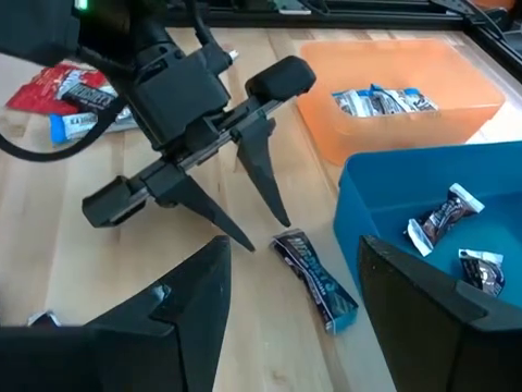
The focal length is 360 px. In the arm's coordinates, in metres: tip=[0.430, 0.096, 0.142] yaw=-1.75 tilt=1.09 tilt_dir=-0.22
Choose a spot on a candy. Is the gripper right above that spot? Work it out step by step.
Candy: at (318, 284)
Where the gripper would land: (269, 382)
Gap right in the image ≈ 0.032 m
Gap up in the image ≈ 0.057 m
Image right, in the arm's axes = (cos(yaw), sin(yaw)) = (cos(-1.75), sin(-1.75)) = (-0.178, -0.984)
Image up, in the arm's axes = (-sin(yaw), cos(yaw)) = (0.984, -0.178)
Move = gap right × image right + gap up × image up = 0.032 × (-0.178, -0.984) + 0.057 × (0.984, -0.178) = (0.050, -0.042) m
Goal = tip + move = (0.430, 0.096) + (0.050, -0.042) = (0.480, 0.054) m
Distance to move = √(0.050² + (-0.042)²) = 0.065 m
Lined up (within 0.02 m)? 0.065 ≥ 0.02, so no
